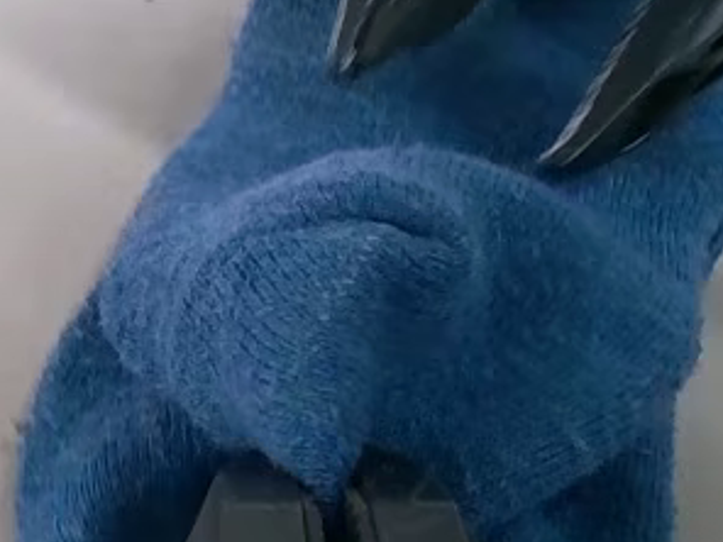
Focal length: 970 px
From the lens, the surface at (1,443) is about 0.11 m away.
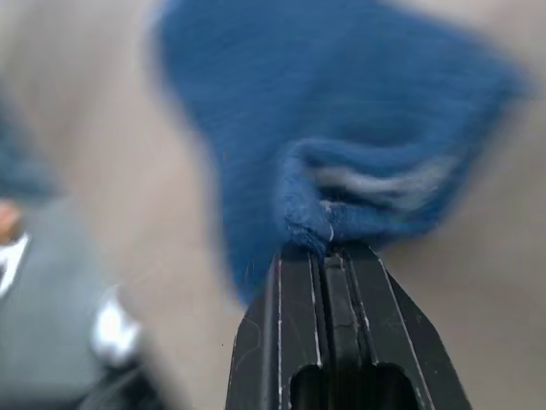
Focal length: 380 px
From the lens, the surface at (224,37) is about 0.14 m away.
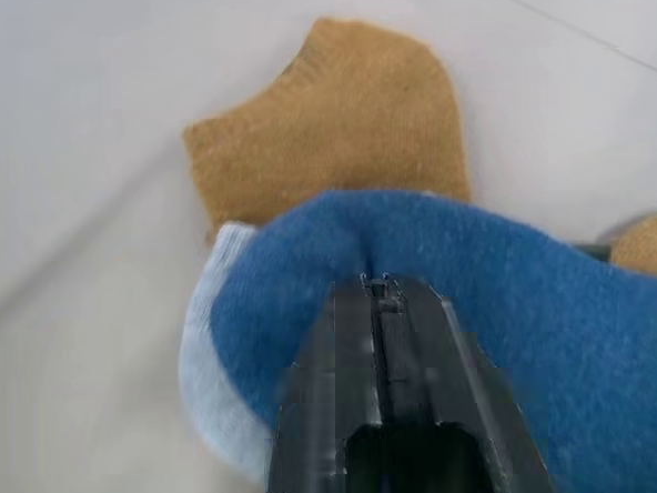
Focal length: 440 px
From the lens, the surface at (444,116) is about 0.16 m away.
